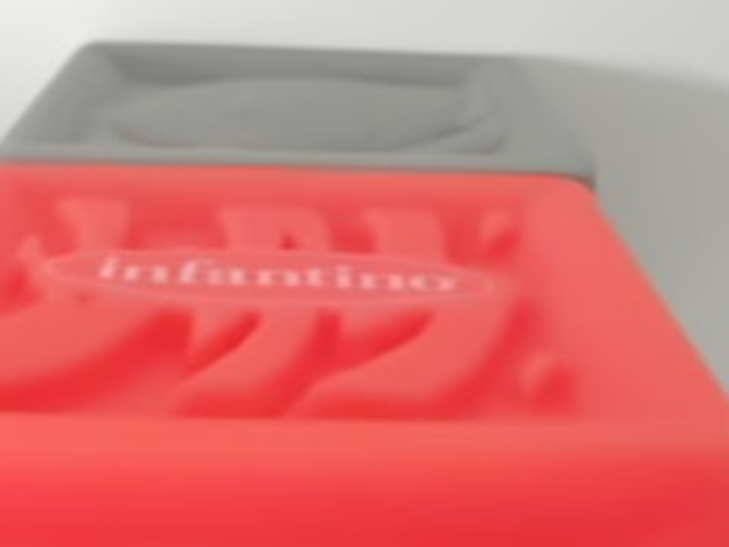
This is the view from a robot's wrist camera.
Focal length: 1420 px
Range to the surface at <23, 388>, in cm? 8.3 cm
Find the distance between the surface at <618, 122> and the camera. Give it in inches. 6.9 in
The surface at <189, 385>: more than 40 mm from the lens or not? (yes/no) Yes
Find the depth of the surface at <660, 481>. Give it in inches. 3.1 in
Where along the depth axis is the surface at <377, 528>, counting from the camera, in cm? 7.9 cm
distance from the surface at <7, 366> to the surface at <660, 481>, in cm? 3.9 cm
